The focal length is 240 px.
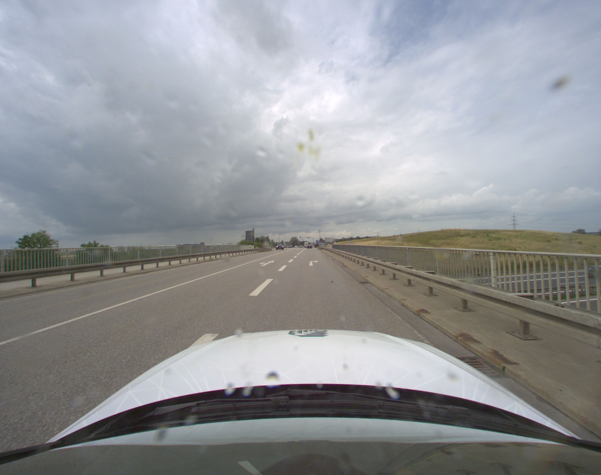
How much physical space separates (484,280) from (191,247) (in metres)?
25.0

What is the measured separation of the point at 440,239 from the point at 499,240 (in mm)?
17258

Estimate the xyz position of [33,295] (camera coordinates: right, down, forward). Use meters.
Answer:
(-8.48, 1.81, 7.69)

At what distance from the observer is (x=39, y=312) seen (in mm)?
5613

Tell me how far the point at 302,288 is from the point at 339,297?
175 cm

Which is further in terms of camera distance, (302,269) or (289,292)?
(302,269)

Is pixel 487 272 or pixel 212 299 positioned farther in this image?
pixel 212 299

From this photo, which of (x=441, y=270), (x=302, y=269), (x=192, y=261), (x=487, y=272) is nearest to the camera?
(x=487, y=272)

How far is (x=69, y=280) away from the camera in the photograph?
34.8ft

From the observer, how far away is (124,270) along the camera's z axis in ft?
41.3

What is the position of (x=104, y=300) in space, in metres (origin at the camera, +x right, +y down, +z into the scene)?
(-5.53, 1.75, 6.79)

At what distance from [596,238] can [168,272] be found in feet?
387

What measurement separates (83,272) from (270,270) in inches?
320

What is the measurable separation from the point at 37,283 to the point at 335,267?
13139mm

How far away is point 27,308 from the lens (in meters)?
6.07

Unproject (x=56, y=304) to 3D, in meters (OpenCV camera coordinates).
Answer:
(-6.42, 1.74, 6.34)

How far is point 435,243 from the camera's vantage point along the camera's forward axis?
68.7 m

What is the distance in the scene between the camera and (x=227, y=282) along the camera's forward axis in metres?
9.58

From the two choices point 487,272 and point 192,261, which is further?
point 192,261

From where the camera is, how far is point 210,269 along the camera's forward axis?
48.0 feet

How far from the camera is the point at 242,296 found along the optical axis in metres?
6.84

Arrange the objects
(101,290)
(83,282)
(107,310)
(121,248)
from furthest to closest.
1. (121,248)
2. (83,282)
3. (101,290)
4. (107,310)

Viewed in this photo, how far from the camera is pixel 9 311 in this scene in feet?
19.1
